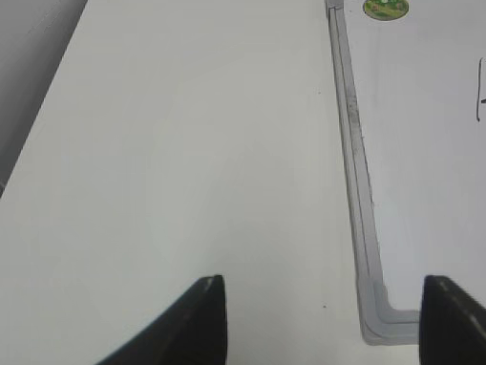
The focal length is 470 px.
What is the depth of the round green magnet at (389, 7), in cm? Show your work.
Physical span ≈ 5.4 cm
Edges: (363, 7), (408, 7)
Apparent span = 408 − 363 = 45 px
Distance from the camera = focal length × physical span ÷ apparent span = 470 × 5.4 ÷ 45 = 56.4 cm
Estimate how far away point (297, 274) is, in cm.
37.1
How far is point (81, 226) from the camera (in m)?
0.412
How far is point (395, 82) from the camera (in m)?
0.492
